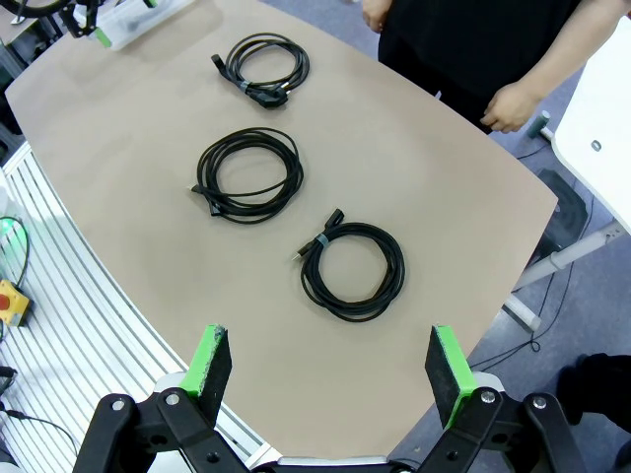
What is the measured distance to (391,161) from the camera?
0.543 metres

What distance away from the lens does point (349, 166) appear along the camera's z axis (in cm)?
54.0

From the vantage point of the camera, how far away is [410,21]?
1.955 ft

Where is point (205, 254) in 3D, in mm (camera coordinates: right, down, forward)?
(-158, 13, 494)

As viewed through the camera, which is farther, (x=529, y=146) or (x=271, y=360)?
(x=529, y=146)

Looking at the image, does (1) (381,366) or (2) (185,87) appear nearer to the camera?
(1) (381,366)

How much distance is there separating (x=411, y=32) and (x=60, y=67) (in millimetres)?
828

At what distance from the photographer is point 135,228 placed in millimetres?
508

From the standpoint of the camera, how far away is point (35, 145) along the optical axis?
56.8 cm

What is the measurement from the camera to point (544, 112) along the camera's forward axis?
4.829 ft

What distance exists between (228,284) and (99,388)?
0.381 metres

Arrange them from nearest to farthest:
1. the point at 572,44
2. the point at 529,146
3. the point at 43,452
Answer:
the point at 572,44
the point at 43,452
the point at 529,146

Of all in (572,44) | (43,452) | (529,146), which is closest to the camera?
(572,44)

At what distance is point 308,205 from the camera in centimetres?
51.8

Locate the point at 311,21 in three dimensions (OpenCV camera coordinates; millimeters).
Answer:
(-30, -1396, 1918)

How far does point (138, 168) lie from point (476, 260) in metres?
0.560

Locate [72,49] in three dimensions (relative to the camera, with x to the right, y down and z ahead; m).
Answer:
(-0.625, -0.504, 0.663)

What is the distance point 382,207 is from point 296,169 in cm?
13.8

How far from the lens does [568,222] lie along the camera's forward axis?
3.303 ft

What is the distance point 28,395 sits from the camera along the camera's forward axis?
0.547m

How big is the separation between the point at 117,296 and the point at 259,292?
342mm

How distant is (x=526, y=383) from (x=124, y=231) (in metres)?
1.488

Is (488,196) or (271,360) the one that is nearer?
(271,360)
